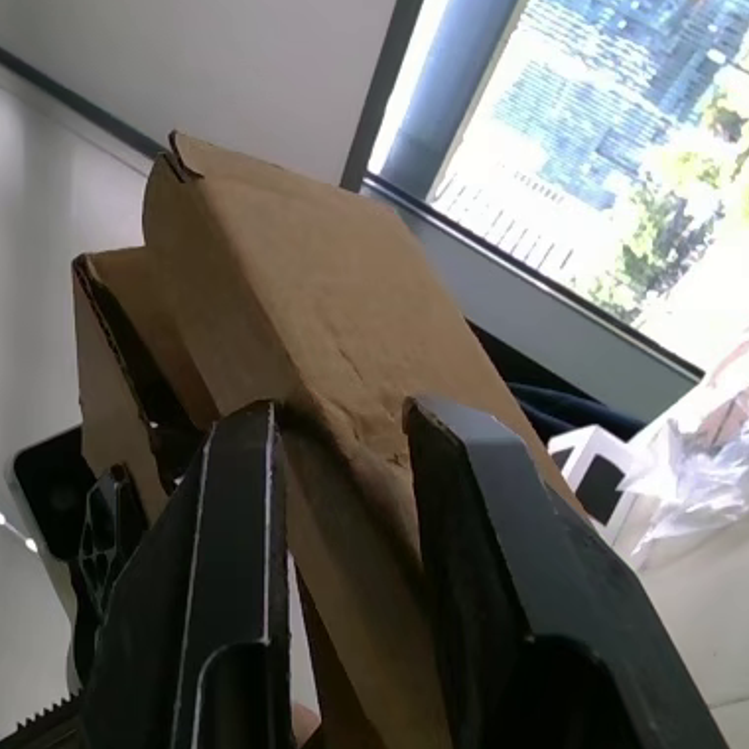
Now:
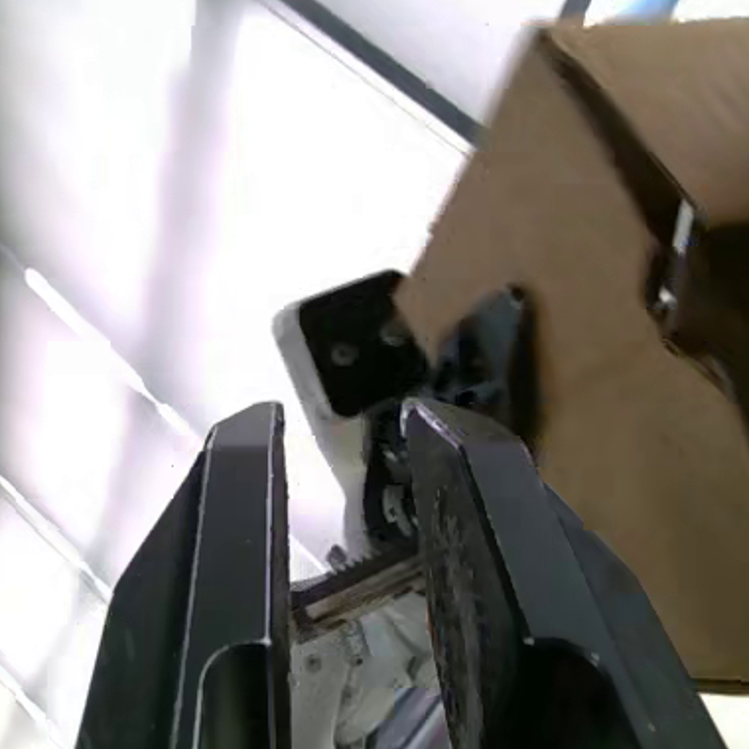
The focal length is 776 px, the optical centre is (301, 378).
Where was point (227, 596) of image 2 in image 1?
on the gripper
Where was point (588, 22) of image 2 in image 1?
moved
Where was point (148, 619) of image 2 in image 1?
on the gripper
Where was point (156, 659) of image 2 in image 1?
on the gripper
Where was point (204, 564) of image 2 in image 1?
on the gripper
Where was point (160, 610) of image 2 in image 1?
on the gripper
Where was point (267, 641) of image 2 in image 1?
on the gripper
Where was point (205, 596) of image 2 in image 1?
on the gripper
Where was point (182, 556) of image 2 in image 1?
on the gripper
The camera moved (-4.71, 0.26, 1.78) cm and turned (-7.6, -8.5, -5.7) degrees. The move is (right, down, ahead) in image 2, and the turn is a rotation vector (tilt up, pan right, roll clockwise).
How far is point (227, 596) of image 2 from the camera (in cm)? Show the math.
In image 1: it moves with the camera, so can't triangulate
Depth by eye ≈ 6.5 cm
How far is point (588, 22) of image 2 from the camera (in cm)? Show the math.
In image 1: it moved, so can't triangulate
Depth by eye ≈ 12.4 cm
